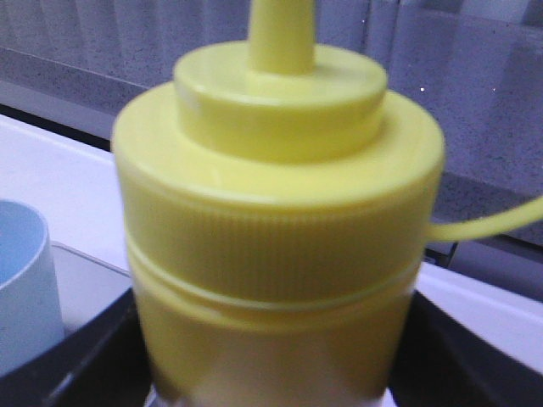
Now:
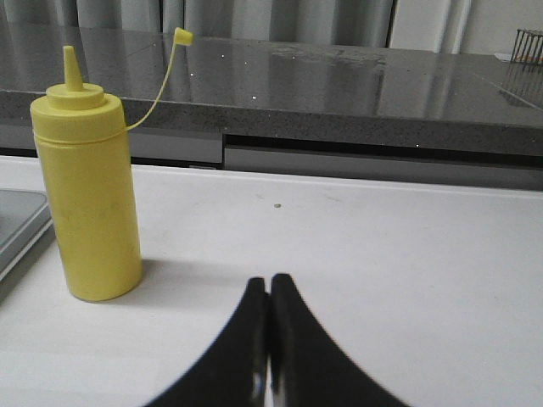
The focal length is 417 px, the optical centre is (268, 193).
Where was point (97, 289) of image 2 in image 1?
out of view
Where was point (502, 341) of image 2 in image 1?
out of view
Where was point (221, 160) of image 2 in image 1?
[447, 252]
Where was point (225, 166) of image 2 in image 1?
[450, 262]
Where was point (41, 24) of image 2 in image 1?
out of view
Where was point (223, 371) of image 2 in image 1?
on the gripper
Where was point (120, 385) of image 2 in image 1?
out of view
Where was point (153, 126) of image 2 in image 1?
hidden
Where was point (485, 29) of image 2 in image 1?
out of view
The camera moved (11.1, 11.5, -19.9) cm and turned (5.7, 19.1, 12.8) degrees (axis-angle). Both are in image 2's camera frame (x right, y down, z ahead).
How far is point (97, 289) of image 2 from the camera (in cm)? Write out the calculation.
In image 1: out of view, so can't triangulate
Estimated depth ≈ 34.8 cm
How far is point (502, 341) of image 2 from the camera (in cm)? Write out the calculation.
In image 1: out of view, so can't triangulate
Estimated depth ≈ 33.8 cm
